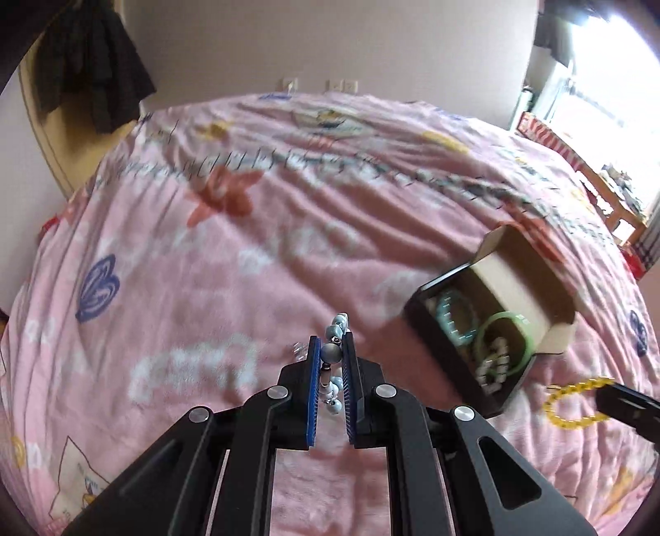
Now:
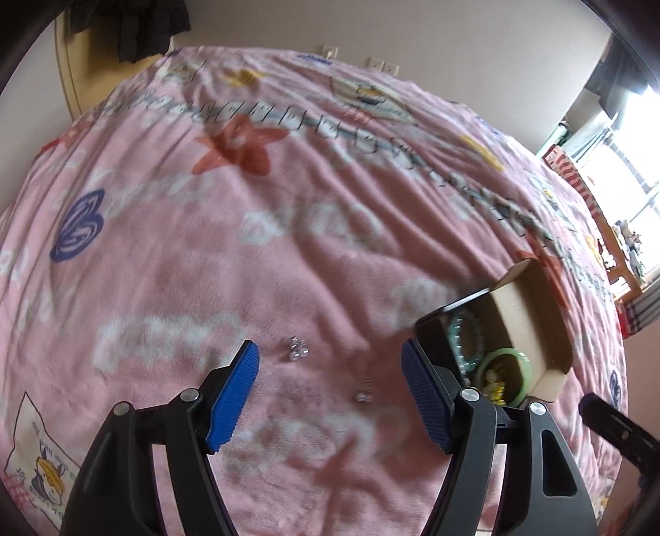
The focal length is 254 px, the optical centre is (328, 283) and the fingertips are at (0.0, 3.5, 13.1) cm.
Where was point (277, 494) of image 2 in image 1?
[305, 487]
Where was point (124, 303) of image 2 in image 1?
[150, 344]
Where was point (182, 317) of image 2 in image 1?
[200, 345]
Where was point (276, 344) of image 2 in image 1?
[282, 352]
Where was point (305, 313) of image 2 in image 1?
[302, 321]
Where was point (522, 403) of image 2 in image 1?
[530, 361]
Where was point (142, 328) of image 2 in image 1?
[169, 360]
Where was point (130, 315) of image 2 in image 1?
[156, 353]
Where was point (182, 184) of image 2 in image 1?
[181, 237]
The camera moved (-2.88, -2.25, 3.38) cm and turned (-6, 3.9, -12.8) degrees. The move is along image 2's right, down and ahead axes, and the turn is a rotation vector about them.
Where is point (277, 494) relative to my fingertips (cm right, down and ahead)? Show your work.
Same point in image 1: (305, 487)
Lens distortion: too large to triangulate
Depth by eye ≈ 15.6 cm
Right of the camera ≈ -4.3 cm
Down from the camera ≈ 17.8 cm
Offset = (right, down, depth) - fingertips = (-4.3, 17.8, 15.6) - (0.0, 3.5, 13.1) = (-4.3, 14.3, 2.5) cm
Would closing now pinch that exact spot? no
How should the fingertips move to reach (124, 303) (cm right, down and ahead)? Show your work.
Same point in image 1: (150, 344)
Lens distortion: large, but it mostly cancels out here
Without the rotation = (150, 344) rotated by (6, -3.9, 12.8) degrees = (119, 275)
Parallax in y = 275 - 303 = -28 px
Pixels from centre = 275 - 283 = -8 px
Depth = (focal length · move down - pixels from centre · move ahead) / parallax = (254 · (-2.25) - (-8) · 3.38) / (-28) = (-571.5 - (-27.04)) / (-28) = -544.46 / (-28) = 19.4 cm
Right of the camera ≈ -20.5 cm
Down from the camera ≈ 2.0 cm
Offset = (right, down, depth) - fingertips = (-20.5, 2.0, 19.4) - (0.0, 3.5, 13.1) = (-20.5, -1.5, 6.3) cm
Would closing now pinch that exact spot? no
